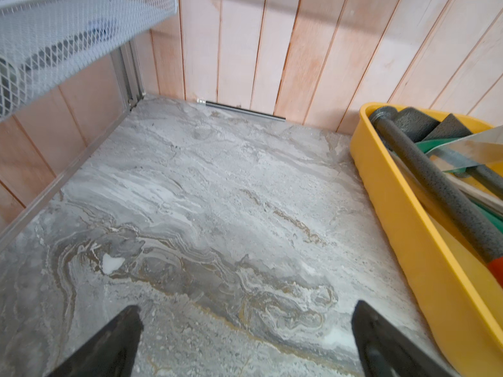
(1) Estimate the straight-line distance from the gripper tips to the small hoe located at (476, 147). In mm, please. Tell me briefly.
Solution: The distance separating the small hoe located at (476, 147) from the fingertips is 429 mm.
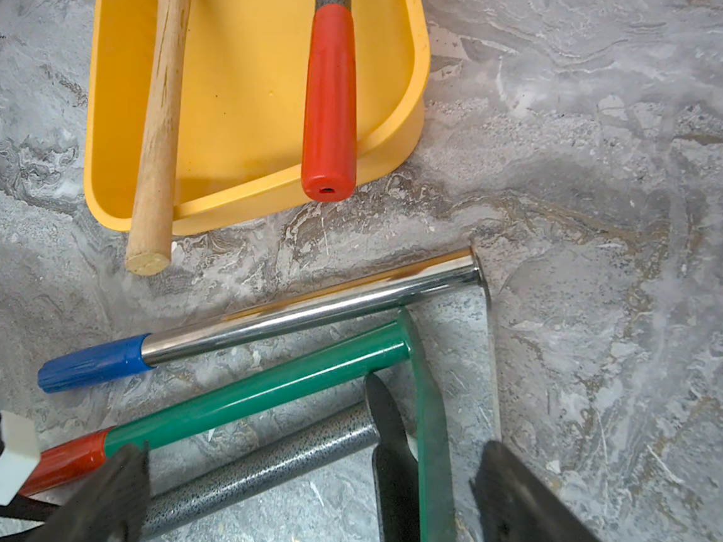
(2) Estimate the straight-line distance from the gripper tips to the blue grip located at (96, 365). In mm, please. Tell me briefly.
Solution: The distance separating the blue grip located at (96, 365) from the fingertips is 285 mm.
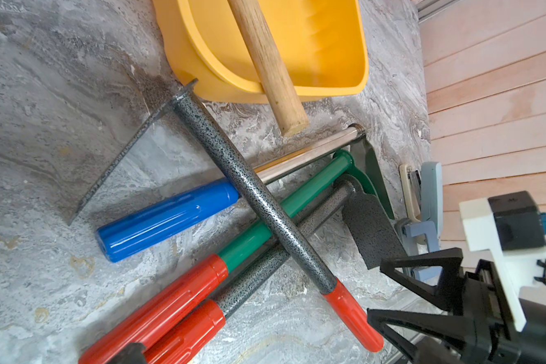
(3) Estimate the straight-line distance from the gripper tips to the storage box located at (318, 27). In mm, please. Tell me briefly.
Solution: The distance separating the storage box located at (318, 27) from the fingertips is 377 mm.
